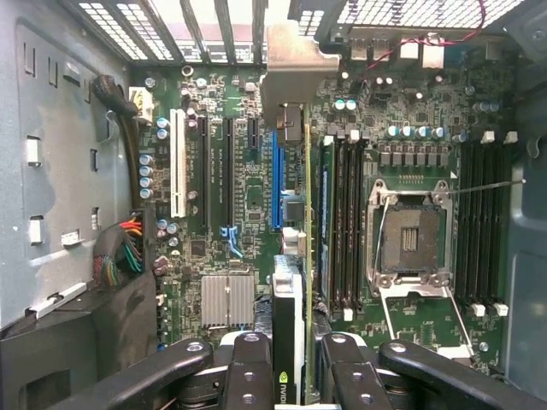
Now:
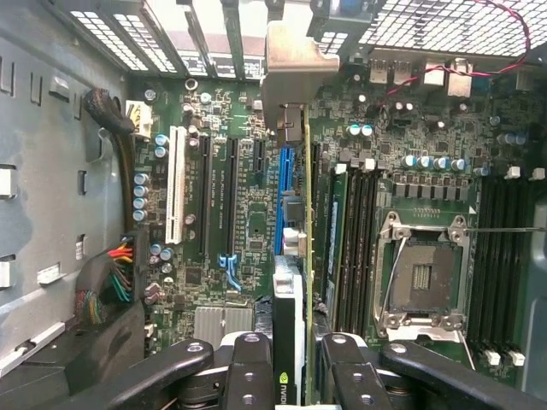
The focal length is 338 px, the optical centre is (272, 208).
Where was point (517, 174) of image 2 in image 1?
[492, 138]
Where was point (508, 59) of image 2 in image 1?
[476, 31]
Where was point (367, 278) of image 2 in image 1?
[359, 243]
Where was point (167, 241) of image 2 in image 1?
[173, 215]
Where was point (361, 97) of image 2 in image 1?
[344, 74]
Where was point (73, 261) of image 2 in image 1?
[90, 231]
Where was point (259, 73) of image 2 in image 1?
[249, 57]
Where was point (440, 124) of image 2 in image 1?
[418, 95]
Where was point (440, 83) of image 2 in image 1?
[415, 56]
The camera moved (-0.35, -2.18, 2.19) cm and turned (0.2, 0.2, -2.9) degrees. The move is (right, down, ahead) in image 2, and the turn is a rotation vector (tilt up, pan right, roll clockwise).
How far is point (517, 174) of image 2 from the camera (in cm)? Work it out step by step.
Same point in image 1: (492, 138)
Lens distortion: small
With the camera's turn undone = (492, 138) rotated by (-0.2, -0.2, 2.9) degrees = (493, 151)
Shift in x = 493 - 517 = -24 px
Pixels from centre = 493 - 272 = 221 px
Depth = (focal length * move right - pixels from centre * move ahead) / shift = (338 * (-0.35) - 221 * 2.19) / (-24) = (-118.3 - 483.99) / (-24) = -602.29 / (-24) = 25.1 cm
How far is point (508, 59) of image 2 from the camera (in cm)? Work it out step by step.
Same point in image 1: (476, 31)
Lens distortion: small
With the camera's turn undone = (476, 31) rotated by (-0.2, -0.2, 2.9) degrees = (483, 43)
Shift in x = 483 - 508 = -25 px
Pixels from centre = 483 - 272 = 211 px
Depth = (focal length * move right - pixels from centre * move ahead) / shift = (338 * (-0.35) - 211 * 2.19) / (-25) = (-118.3 - 462.09) / (-25) = -580.39 / (-25) = 23.2 cm
